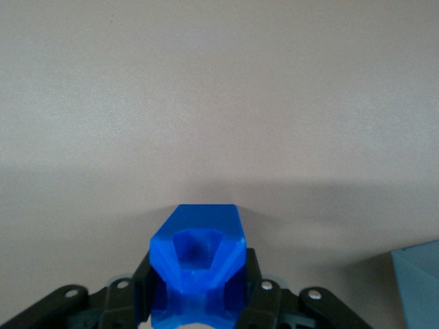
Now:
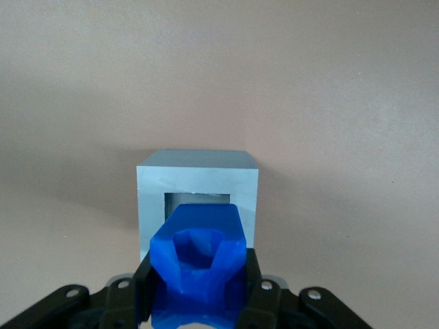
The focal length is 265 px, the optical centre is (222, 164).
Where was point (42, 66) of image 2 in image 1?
[235, 191]
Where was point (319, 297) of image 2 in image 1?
on the gripper
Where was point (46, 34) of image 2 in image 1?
[235, 153]
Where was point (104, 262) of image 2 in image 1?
out of view
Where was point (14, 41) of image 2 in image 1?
[199, 172]
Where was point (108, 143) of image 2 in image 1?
[328, 262]
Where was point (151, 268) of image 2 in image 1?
on the gripper
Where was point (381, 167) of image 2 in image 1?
out of view
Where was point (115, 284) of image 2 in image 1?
on the gripper
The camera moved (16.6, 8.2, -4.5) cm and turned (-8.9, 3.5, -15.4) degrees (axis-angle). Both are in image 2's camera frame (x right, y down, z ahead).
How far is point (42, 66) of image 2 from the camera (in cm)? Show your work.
Match in image 1: (235, 191)
Lens distortion: small
Without the rotation = (235, 191) rotated by (8.9, -3.5, 15.4) degrees = (217, 151)
Shift in x = 217 - 42 = 175 px
Pixels from centre = 217 - 222 = -5 px
Depth = (focal length * move right - pixels from centre * move ahead) / shift = (265 * 16.6 - (-5) * (-4.5)) / 175 = (4399 - 22.5) / 175 = 4376.5 / 175 = 25.0 cm
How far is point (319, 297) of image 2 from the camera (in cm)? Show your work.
Match in image 1: it moves with the camera, so can't triangulate
Depth by eye: about 9.6 cm
